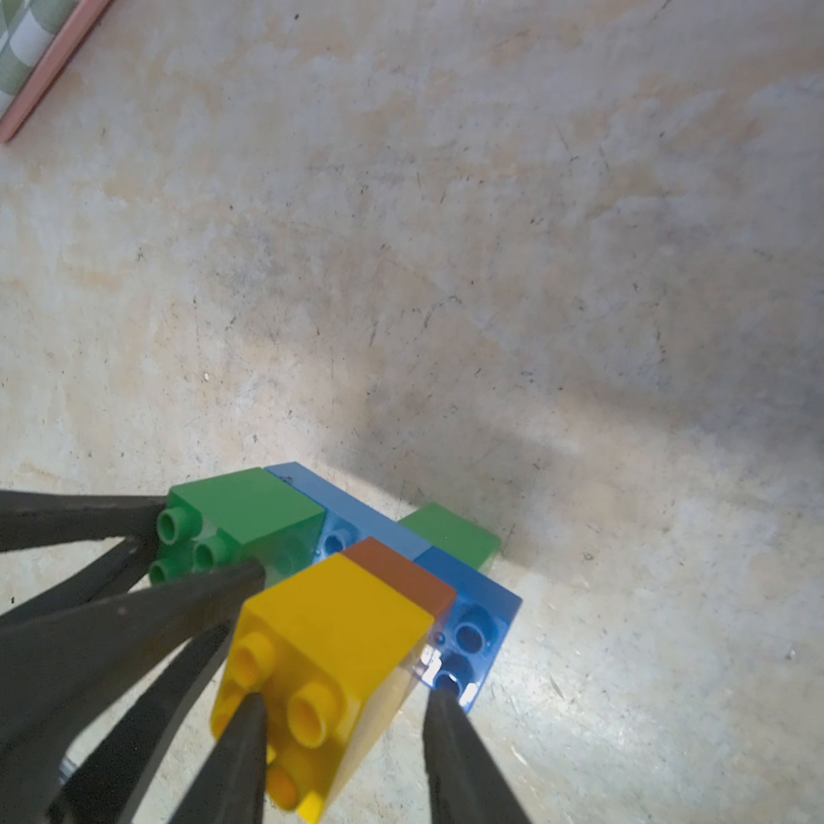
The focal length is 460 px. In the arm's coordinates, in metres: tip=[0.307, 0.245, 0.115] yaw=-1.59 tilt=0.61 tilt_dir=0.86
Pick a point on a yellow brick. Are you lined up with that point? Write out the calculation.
Yellow brick: pixel (329, 621)
Where the gripper would land if it went straight down: (357, 701)
Offset right in the image ≈ -0.003 m
Offset up in the image ≈ 0.017 m
Image right, in the arm's axes = (cos(yaw), sin(yaw)) = (cos(-1.59), sin(-1.59)) = (-0.019, -1.000)
Image up, in the arm's axes = (-sin(yaw), cos(yaw)) = (1.000, -0.019)
Move = offset right · image right + offset up · image up = -0.003 · (-0.019, -1.000) + 0.017 · (1.000, -0.019) = (0.017, 0.003) m
Goal = tip + move = (0.307, 0.245) + (0.017, 0.003) = (0.324, 0.248) m
Length of the move = √(0.017² + 0.003²) = 0.017 m
Lined up (within 0.02 m)? 0.017 < 0.02, so yes
